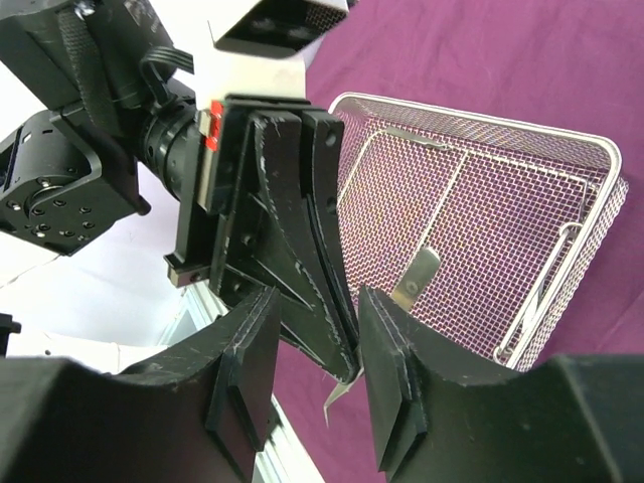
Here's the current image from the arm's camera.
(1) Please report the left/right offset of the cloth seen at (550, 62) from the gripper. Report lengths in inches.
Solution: right: 9.5 inches
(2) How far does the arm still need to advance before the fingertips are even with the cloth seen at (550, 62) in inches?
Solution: 12.5 inches
